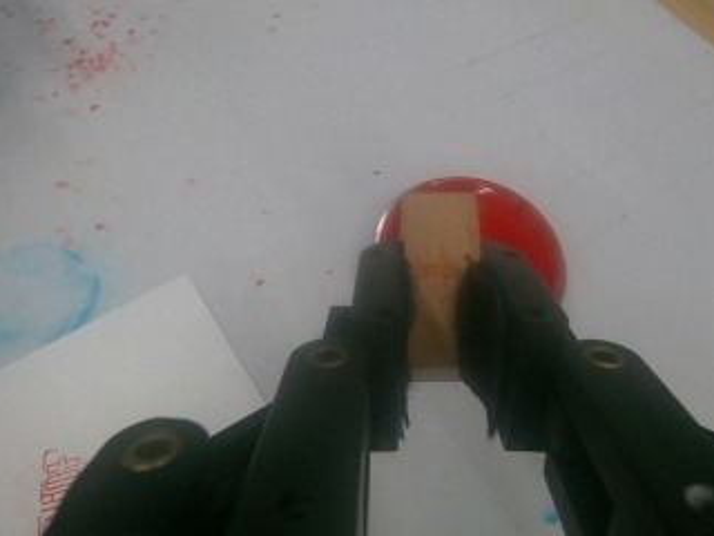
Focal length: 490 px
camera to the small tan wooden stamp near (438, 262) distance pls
10.3 centimeters, roughly.

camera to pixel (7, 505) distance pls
16.2 centimeters, roughly.

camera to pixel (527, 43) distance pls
27.7 centimeters, roughly.

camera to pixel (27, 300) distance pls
19.5 centimeters, roughly.

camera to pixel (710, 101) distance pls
26.2 centimeters, roughly.

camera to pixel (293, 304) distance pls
19.6 centimeters, roughly.

